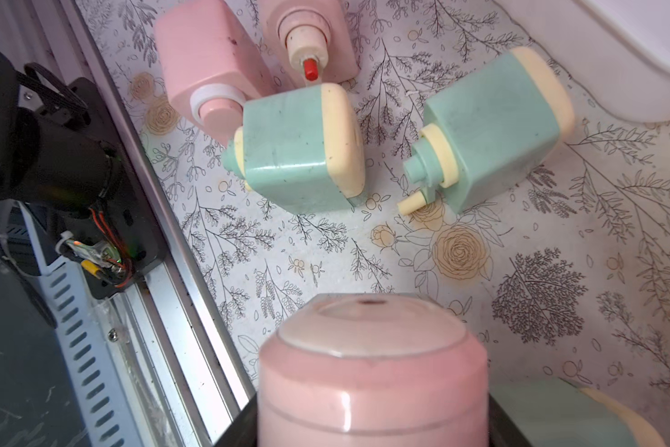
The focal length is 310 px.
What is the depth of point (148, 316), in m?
0.254
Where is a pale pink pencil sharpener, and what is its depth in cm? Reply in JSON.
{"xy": [373, 397], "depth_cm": 5.9}
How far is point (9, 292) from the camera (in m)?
0.267
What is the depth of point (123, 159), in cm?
27.4
